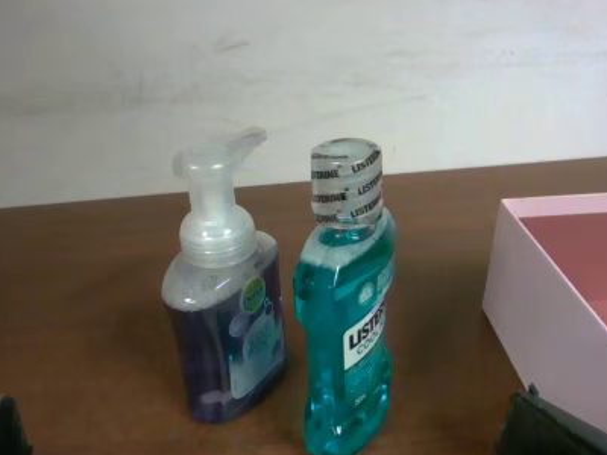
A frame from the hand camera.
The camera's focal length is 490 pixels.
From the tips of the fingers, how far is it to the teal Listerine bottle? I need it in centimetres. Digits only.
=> 12.4
